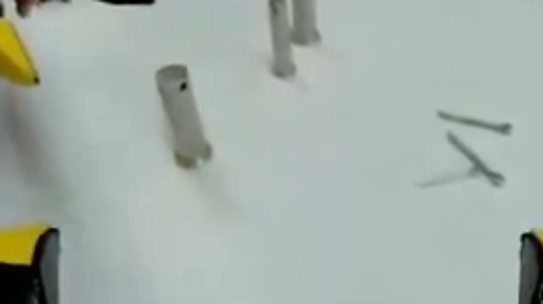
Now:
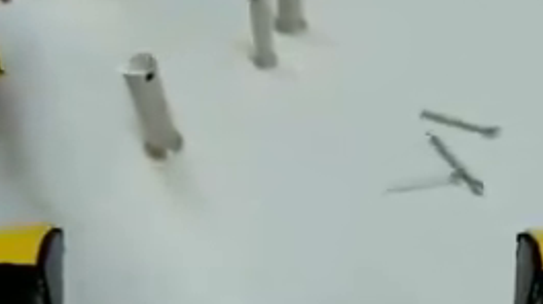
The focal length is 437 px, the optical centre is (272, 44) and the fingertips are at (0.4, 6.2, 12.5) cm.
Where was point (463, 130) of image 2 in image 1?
[477, 128]
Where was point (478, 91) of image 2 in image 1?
[488, 91]
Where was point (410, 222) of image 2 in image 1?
[434, 215]
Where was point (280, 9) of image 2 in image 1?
[296, 21]
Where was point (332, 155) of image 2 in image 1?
[355, 156]
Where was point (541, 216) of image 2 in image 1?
out of view
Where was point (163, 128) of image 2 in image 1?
[194, 138]
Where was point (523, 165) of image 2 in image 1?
[535, 158]
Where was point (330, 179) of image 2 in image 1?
[355, 179]
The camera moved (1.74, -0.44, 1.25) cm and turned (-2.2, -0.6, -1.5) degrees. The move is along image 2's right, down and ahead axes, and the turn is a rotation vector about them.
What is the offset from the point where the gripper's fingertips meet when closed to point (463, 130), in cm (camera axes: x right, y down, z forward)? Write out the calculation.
In image 1: (477, 128)
Lens distortion: too large to triangulate
Estimated depth ≈ 25.1 cm
Right of the camera ≈ 11.9 cm
Down from the camera ≈ 5.4 cm
From the fingertips = (right, down, depth) − fingertips = (11.9, 5.4, 25.1) − (0.4, 6.2, 12.5) = (11.5, -0.8, 12.6) cm
Between the fingers? no
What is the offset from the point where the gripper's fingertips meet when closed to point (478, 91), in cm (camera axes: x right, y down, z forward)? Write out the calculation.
In image 1: (488, 91)
Lens distortion: too large to triangulate
Estimated depth ≈ 28.0 cm
Right of the camera ≈ 14.3 cm
Down from the camera ≈ 3.3 cm
From the fingertips = (right, down, depth) − fingertips = (14.3, 3.3, 28.0) − (0.4, 6.2, 12.5) = (13.9, -2.9, 15.5) cm
Between the fingers? no
